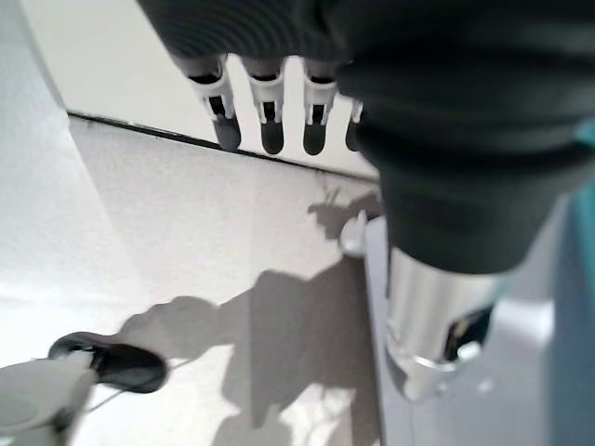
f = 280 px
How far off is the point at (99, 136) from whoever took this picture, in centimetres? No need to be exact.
Maybe 61 cm.
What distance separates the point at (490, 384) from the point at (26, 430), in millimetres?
About 475 mm.
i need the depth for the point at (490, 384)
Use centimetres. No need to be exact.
I'd say 35 cm.
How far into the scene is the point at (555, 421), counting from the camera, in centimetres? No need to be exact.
The depth is 29 cm.
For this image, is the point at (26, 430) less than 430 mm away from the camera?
Yes.
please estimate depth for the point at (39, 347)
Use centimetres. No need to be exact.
Roughly 48 cm from the viewpoint.
